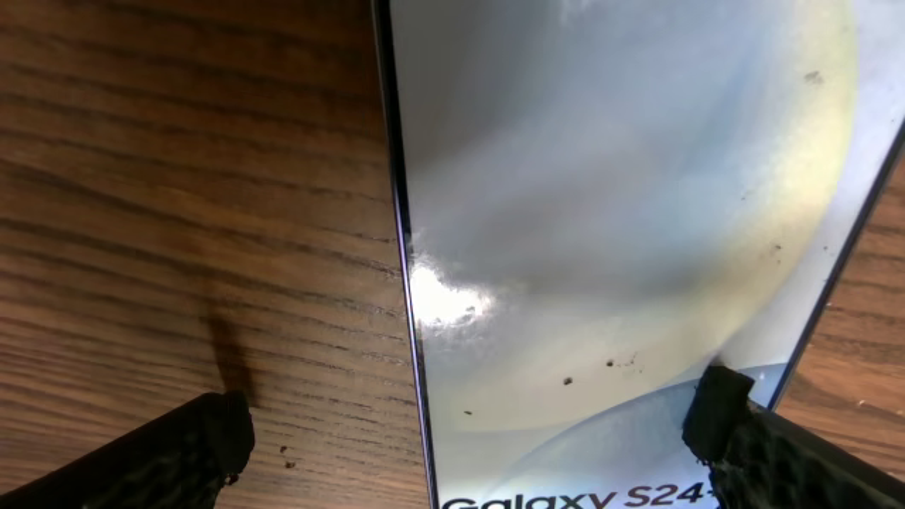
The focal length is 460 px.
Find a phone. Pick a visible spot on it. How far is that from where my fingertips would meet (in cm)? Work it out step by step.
Where the fingertips would meet: at (448, 418), depth ≈ 9.5 cm
Phone: at (645, 143), depth ≈ 7.3 cm
Ahead = object depth - fingertip depth = 7.3 - 9.5 = -2.2 cm
Right of the fingertips ≈ 3.2 cm
Down from the fingertips ≈ -5.2 cm
Distance = sqrt(ahead^2 + right^2 + down^2) = sqrt((-2.2)^2 + 3.2^2 + (-5.2)^2) = 6.5 cm
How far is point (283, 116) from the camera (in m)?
0.070
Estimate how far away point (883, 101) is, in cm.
7.0
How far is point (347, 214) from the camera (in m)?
0.079
